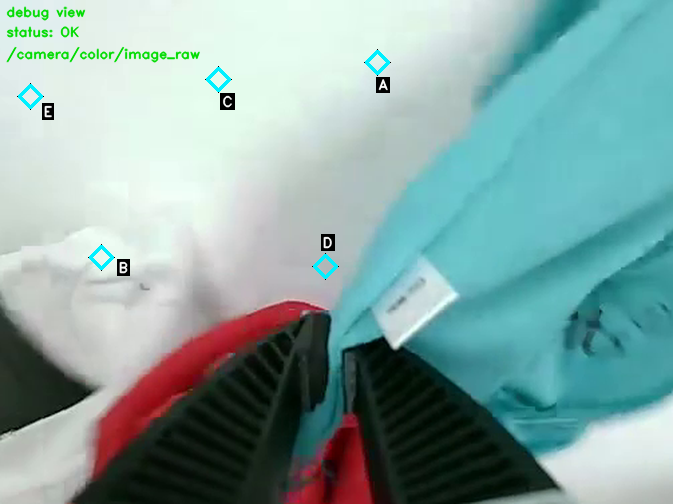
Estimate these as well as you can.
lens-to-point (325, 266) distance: 10 inches
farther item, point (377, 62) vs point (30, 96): Point (30, 96)
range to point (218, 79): 9 inches
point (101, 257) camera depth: 10 inches
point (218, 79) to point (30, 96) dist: 3 inches
